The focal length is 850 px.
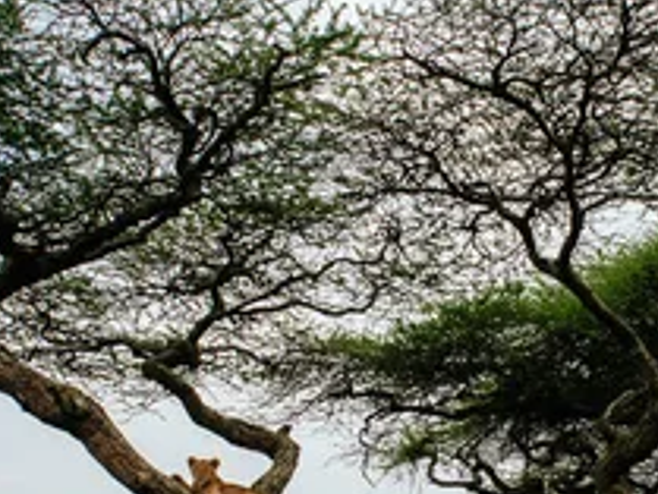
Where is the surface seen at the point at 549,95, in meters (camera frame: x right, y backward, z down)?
(1.98, -7.48, -1.32)

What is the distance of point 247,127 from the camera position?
7.73 m

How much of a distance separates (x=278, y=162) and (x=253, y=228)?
0.93m

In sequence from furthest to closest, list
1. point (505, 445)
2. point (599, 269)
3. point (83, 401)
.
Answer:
point (505, 445)
point (599, 269)
point (83, 401)

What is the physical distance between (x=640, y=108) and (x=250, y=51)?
333 cm

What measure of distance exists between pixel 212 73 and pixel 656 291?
18.9 feet

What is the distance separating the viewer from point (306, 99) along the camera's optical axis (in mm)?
7643

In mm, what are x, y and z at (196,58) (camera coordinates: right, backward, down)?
(-996, -7300, -1477)

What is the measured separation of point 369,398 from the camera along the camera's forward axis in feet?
38.3

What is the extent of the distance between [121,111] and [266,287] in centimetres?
284

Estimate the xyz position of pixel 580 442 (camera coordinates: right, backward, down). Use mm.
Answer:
(3671, -11650, 2824)

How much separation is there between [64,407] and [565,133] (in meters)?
4.92

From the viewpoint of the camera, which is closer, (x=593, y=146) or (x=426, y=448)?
(x=593, y=146)

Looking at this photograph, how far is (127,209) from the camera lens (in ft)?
27.2

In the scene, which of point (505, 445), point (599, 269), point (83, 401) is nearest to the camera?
point (83, 401)

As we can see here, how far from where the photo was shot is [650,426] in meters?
7.60

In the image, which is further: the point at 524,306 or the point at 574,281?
the point at 524,306

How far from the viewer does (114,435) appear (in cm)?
706

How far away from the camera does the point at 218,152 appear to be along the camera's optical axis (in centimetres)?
786

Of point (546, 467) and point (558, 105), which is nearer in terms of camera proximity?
point (558, 105)

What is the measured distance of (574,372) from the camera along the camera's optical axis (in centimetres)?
1074

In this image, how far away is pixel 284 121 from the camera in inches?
305

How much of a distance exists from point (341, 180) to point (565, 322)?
3580 millimetres
